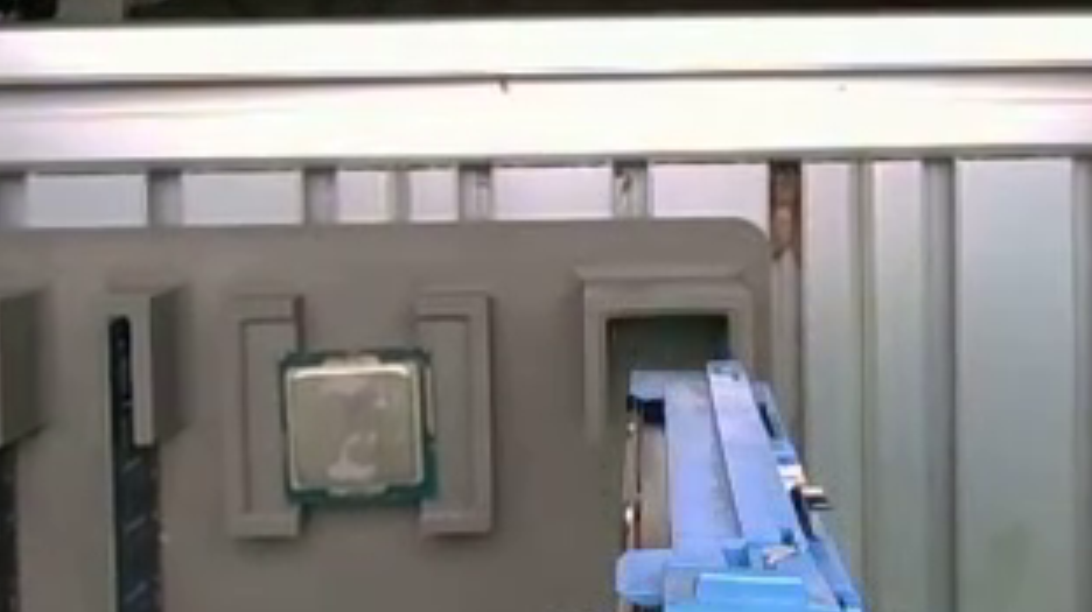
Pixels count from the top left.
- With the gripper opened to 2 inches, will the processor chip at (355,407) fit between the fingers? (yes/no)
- yes
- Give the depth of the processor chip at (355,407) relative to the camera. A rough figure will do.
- roughly 13 inches
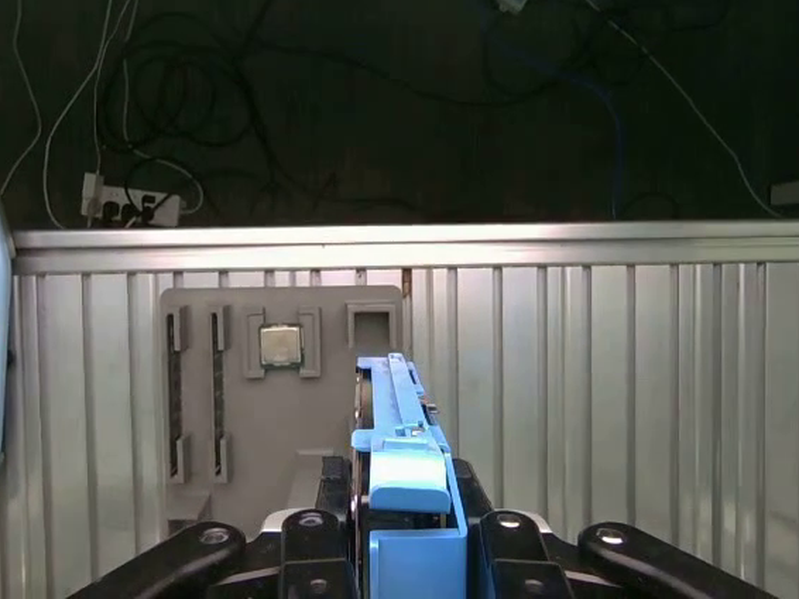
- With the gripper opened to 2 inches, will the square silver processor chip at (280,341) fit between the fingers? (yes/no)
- yes
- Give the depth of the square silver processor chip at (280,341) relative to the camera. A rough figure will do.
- roughly 18 inches
